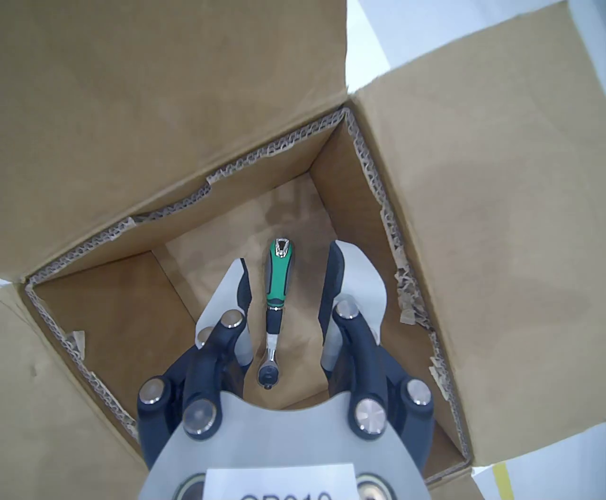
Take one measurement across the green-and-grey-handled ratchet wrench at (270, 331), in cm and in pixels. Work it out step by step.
True span: about 19.3 cm
Opposite edges: (263, 387), (282, 237)
Span in the image = sqrt((282 - 263)^2 + (387 - 237)^2) = 151 px
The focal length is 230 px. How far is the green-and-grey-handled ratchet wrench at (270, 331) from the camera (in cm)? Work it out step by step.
Distance = focal length * true span / span in the image = 230 * 19.3 / 151 = 29.4 cm
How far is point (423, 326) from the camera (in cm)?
15.9
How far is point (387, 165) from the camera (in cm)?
12.0
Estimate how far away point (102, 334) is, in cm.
17.0
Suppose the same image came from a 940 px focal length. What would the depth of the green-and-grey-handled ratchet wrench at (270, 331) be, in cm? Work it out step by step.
Distance = focal length * true span / span in the image = 940 * 19.3 / 151 = 120.1 cm
